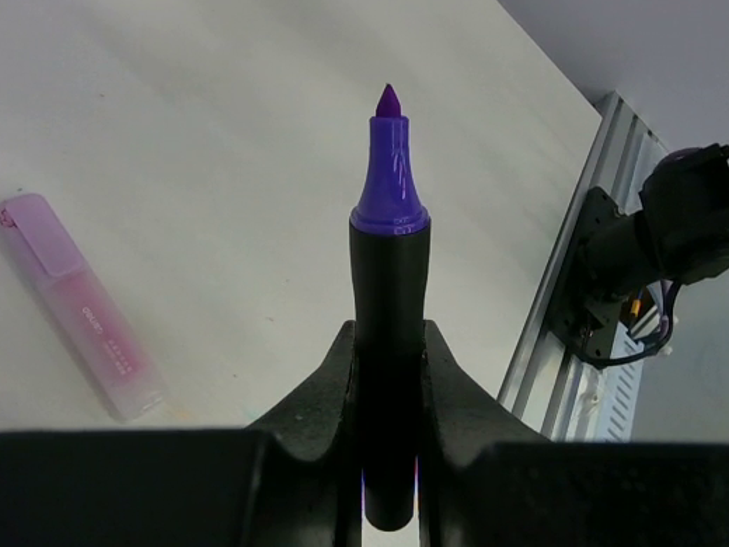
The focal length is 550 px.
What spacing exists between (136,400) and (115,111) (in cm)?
16.4

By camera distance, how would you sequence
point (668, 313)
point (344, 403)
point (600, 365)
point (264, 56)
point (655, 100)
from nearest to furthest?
point (344, 403) → point (264, 56) → point (600, 365) → point (668, 313) → point (655, 100)

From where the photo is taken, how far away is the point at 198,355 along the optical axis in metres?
0.289

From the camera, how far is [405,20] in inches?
19.62

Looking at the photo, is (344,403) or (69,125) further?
(69,125)

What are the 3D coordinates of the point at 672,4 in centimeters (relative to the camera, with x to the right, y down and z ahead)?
(34.9, -30.5, 59.4)

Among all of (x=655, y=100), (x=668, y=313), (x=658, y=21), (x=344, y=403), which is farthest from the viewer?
(x=655, y=100)

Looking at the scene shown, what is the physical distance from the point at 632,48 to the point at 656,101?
0.254 ft

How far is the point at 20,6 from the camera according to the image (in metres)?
0.310

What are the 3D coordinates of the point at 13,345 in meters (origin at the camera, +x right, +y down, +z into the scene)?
(-0.154, 0.032, 0.249)

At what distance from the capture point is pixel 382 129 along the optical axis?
102 mm

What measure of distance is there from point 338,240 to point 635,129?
0.500 meters

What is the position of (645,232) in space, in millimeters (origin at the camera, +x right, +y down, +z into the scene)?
(230, -34, 434)

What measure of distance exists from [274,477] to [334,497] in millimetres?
29

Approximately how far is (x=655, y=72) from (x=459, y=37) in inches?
11.34

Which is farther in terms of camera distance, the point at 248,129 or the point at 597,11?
the point at 597,11

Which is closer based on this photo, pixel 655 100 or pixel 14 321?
pixel 14 321

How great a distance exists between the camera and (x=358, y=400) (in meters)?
0.103

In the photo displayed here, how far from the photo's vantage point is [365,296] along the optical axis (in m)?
0.112

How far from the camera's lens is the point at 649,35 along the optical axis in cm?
62.6

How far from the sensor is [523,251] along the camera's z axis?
46.3 centimetres

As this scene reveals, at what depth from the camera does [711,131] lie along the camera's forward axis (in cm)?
66.5

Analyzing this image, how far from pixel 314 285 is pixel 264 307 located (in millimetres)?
38
